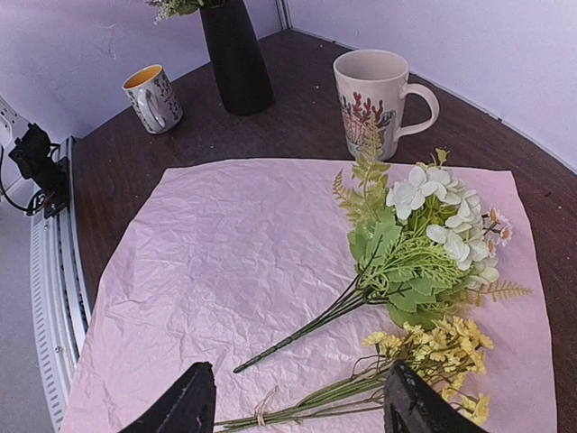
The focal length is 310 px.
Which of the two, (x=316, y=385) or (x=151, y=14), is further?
(x=151, y=14)

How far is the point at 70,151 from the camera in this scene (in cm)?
62.8

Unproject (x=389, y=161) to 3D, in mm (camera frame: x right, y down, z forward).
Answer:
(137, -76, 418)

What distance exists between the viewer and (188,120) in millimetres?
574

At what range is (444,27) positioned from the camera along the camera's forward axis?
44.1 centimetres

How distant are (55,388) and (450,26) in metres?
0.85

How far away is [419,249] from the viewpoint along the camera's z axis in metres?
0.26

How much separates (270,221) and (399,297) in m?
0.19

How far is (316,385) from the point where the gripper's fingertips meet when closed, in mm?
202

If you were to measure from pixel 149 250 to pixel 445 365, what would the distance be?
375 millimetres

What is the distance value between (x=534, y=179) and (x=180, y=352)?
1.717 feet

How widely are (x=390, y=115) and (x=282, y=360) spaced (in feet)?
1.00

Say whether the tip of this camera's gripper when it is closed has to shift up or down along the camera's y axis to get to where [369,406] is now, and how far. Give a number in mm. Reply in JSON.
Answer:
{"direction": "down", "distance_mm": 123}

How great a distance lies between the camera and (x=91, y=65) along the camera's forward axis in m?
0.60

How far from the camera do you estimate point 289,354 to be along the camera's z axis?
0.933 feet

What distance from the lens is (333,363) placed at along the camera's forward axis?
0.27 meters

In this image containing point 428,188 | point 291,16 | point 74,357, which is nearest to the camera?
point 428,188

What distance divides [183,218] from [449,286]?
340mm

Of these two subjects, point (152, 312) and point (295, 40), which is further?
point (295, 40)

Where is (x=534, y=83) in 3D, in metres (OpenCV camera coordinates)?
(0.389, -0.211, 0.354)

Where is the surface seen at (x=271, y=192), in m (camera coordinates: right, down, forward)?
(-0.028, -0.029, 0.411)

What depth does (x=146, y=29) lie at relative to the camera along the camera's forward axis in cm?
63.0

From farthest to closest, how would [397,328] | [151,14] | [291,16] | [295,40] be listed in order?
[291,16] > [295,40] > [151,14] > [397,328]

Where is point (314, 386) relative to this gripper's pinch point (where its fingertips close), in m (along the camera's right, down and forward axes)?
(0.019, 0.109, 0.168)

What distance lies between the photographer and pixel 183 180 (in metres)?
0.46

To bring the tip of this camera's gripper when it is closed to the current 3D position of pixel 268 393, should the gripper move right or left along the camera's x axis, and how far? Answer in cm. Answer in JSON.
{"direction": "left", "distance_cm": 2.6}

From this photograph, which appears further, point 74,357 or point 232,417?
point 74,357
